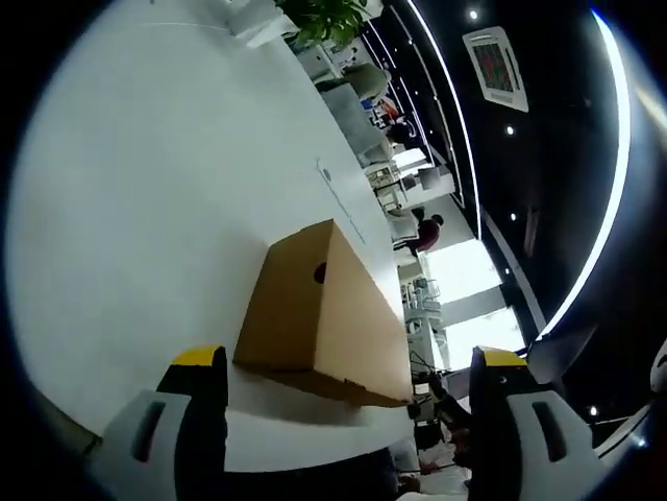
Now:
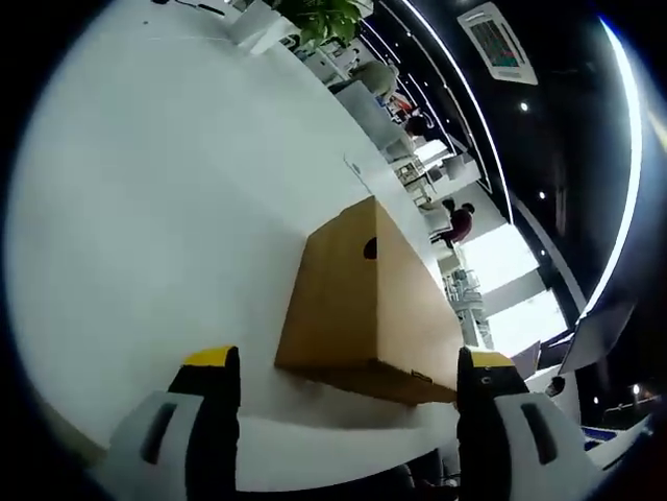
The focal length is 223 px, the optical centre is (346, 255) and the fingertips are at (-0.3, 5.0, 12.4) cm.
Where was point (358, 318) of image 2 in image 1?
[302, 331]
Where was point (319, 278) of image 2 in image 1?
[274, 289]
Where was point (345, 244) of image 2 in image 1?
[299, 264]
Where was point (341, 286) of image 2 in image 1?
[292, 301]
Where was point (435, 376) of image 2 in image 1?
[369, 384]
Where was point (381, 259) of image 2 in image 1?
[328, 283]
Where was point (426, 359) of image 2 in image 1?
[362, 369]
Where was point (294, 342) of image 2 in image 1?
[249, 344]
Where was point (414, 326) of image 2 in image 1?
[352, 341]
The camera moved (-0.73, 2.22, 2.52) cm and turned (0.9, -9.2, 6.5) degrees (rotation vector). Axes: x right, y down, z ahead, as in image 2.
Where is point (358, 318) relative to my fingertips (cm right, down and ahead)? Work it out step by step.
In image 1: (302, 331)
Lens distortion: too large to triangulate
Depth by eye ≈ 12.9 cm
Right of the camera = (x - centre x) · depth / focal length = (358 - 346) · 12.9 / 223 = 0.7 cm
Down from the camera = (y - centre y) · depth / focal length = (318 - 255) · 12.9 / 223 = 3.6 cm
From the fingertips = (right, down, depth) - fingertips = (0.7, 3.6, 12.9) - (-0.3, 5.0, 12.4) = (1.0, -1.4, 0.5) cm
Is that point where the fingertips would close? maybe
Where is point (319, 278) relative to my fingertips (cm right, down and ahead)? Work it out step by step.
In image 1: (274, 289)
Lens distortion: too large to triangulate
Depth by eye ≈ 18.5 cm
Right of the camera = (x - centre x) · depth / focal length = (319 - 346) · 18.5 / 223 = -2.2 cm
Down from the camera = (y - centre y) · depth / focal length = (278 - 255) · 18.5 / 223 = 1.9 cm
From the fingertips = (right, down, depth) - fingertips = (-2.2, 1.9, 18.5) - (-0.3, 5.0, 12.4) = (-1.9, -3.1, 6.1) cm
Is that point where the fingertips would close? no
